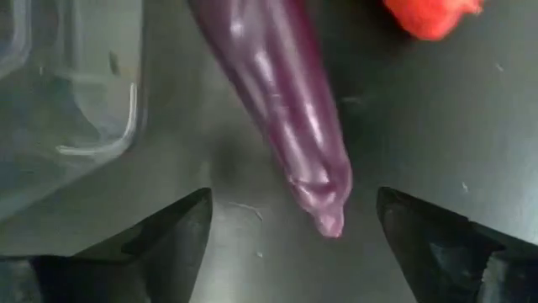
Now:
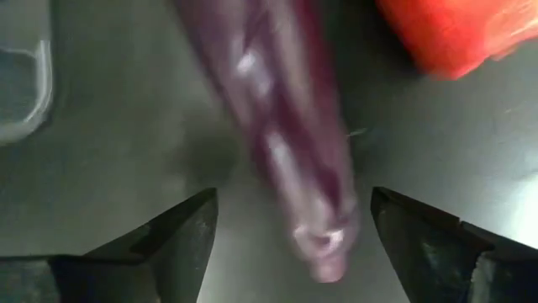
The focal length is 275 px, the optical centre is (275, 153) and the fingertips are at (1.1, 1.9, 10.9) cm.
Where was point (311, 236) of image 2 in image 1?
[312, 186]
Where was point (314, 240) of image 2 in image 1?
[314, 190]
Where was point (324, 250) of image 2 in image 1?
[323, 201]
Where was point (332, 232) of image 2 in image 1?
[328, 185]
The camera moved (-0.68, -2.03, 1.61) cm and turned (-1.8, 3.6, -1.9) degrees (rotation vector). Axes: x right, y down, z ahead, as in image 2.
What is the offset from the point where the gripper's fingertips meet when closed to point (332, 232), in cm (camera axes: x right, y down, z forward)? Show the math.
Same point in image 1: (328, 185)
Lens distortion: small
With the camera's turn undone = (328, 185) rotated by (1.8, -3.6, 1.9) degrees = (309, 177)
Shift in y = 177 - 232 = -55 px
Pixels from centre = 177 - 153 = 24 px
Depth = (focal length · move down - pixels from centre · move ahead) / shift = (275 · (-2.03) - 24 · 1.61) / (-55) = (-558.25 - 38.64) / (-55) = -596.89 / (-55) = 10.9 cm
Right of the camera = (x - centre x) · depth / focal length = (332 - 275) · 10.9 / 275 = 2.3 cm
Down from the camera = (y - centre y) · depth / focal length = (232 - 153) · 10.9 / 275 = 3.1 cm
Offset = (right, down, depth) - fingertips = (2.3, 3.1, 10.9) - (1.1, 1.9, 10.9) = (1.2, 1.2, 0.0) cm
Between the fingers? maybe
